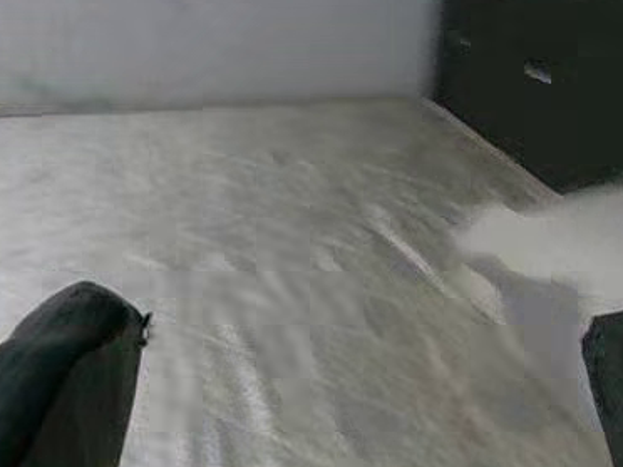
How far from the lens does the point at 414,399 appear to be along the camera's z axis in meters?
0.688

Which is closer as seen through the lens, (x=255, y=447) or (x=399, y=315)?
(x=255, y=447)

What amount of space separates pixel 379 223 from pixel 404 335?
0.915 feet

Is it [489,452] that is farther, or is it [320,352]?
[320,352]

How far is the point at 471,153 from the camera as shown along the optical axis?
1.289 metres

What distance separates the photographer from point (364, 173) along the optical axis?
3.910 feet

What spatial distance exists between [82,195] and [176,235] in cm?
20.5

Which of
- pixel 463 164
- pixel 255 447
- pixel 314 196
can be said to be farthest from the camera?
pixel 463 164

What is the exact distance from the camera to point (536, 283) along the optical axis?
710 mm

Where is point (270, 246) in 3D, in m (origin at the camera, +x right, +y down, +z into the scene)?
(-0.057, 0.021, 0.953)

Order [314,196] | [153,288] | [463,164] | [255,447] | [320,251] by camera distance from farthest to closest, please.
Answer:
1. [463,164]
2. [314,196]
3. [320,251]
4. [153,288]
5. [255,447]

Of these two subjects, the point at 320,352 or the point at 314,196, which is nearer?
the point at 320,352

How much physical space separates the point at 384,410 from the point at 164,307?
11.75 inches

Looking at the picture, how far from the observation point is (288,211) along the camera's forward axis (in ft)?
3.446

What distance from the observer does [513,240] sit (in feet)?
2.572

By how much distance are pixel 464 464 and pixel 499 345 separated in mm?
199

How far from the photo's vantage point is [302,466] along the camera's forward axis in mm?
598

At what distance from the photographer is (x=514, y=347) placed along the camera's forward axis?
74.4 centimetres

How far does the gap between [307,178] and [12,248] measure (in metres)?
0.478

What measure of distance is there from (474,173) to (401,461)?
703 mm

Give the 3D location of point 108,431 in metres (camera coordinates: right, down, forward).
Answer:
(-0.027, 0.026, 0.088)

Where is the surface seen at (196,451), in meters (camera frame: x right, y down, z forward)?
(-0.105, 0.200, 0.609)

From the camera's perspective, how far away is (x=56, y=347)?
0.247ft
